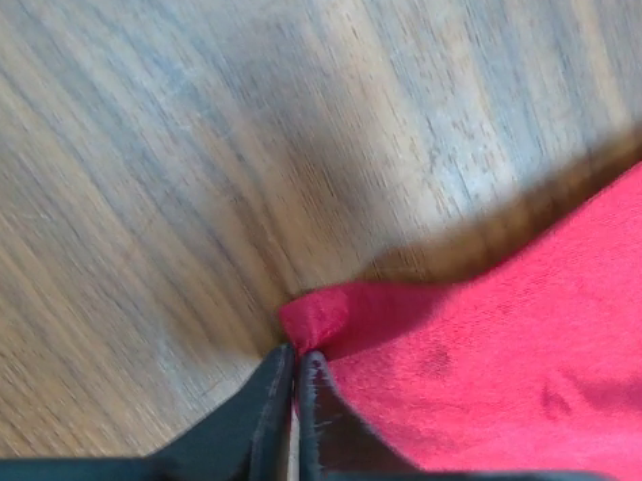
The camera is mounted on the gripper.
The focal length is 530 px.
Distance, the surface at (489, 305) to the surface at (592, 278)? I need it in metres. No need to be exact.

roughly 0.03 m

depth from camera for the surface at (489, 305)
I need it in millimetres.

Depth: 140 mm.

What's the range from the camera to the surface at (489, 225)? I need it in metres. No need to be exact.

Maybe 0.14 m.

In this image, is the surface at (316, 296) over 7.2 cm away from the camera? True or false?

true

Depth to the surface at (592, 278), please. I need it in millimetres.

Its depth is about 139 mm.

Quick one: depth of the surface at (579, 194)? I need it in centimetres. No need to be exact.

It's roughly 14 cm from the lens.

